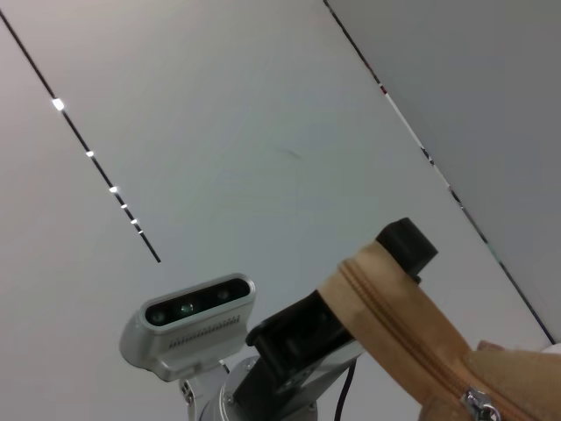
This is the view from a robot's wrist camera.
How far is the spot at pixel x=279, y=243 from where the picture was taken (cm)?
The distance from the camera to the spot at pixel x=279, y=243 is 74.0 cm.

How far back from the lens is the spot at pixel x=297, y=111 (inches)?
From the viewpoint of this photo, the spot at pixel x=297, y=111 is 30.2 in away.

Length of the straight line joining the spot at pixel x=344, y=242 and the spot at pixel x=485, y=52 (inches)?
The estimated distance from the spot at pixel x=485, y=52 to the spot at pixel x=344, y=242 is 11.9 in.

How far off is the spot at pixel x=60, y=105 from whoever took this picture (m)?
The spot at pixel x=60, y=105 has a depth from the camera of 0.718 m.

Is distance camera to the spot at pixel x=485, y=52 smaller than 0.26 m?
No

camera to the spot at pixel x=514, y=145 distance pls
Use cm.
The camera is separated from the spot at pixel x=514, y=145 by 66.6 cm.

